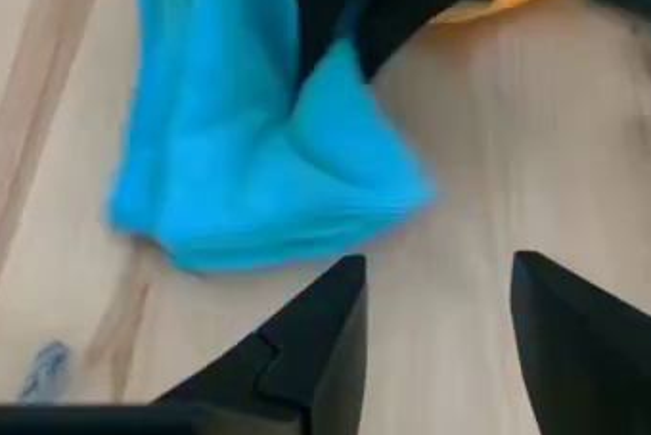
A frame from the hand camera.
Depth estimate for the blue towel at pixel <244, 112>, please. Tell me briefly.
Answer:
Estimated at 221 millimeters.
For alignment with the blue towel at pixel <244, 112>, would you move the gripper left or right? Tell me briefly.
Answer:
Confirmed: left.
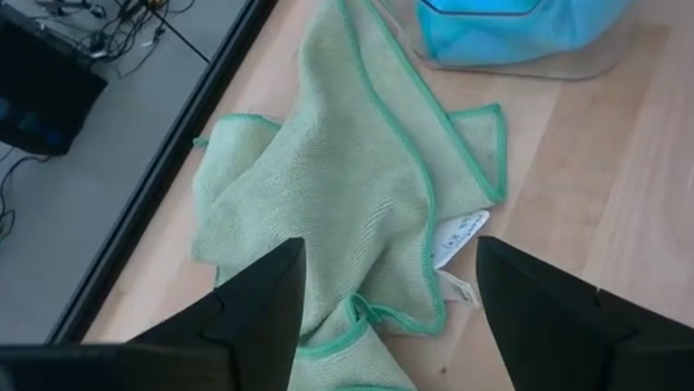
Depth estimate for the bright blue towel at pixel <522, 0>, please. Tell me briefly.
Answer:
Estimated at 261 millimeters.
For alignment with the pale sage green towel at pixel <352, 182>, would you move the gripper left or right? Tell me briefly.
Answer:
Confirmed: left.
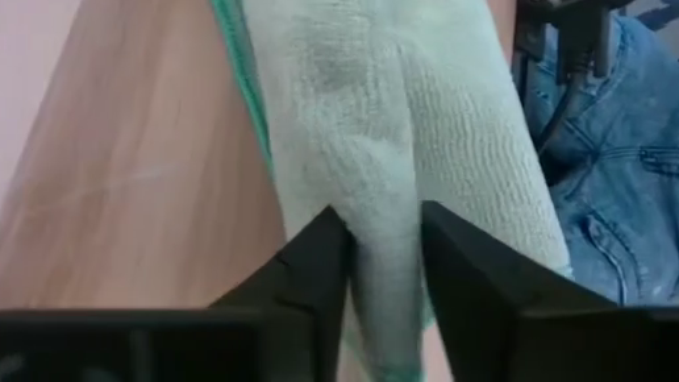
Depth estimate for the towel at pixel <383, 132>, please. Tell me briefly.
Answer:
Estimated at 105 millimeters.
